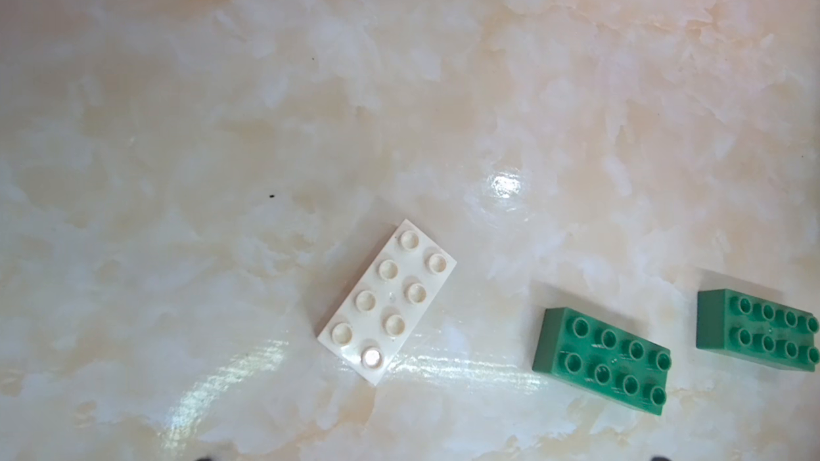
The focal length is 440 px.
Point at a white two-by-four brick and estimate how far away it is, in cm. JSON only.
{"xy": [387, 301], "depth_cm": 19.6}
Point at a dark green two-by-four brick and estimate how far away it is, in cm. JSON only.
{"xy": [589, 353], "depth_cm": 21.7}
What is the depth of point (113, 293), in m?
0.185
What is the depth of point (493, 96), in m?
0.253
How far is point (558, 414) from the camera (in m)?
0.226
